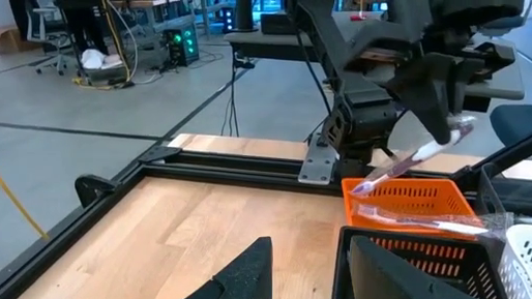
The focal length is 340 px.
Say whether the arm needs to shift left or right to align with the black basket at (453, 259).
right
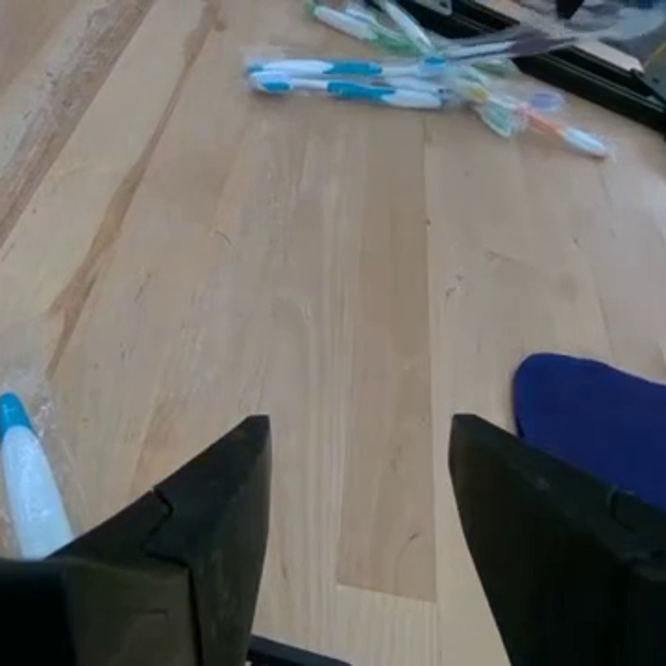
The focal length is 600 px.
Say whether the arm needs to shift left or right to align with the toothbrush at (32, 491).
left
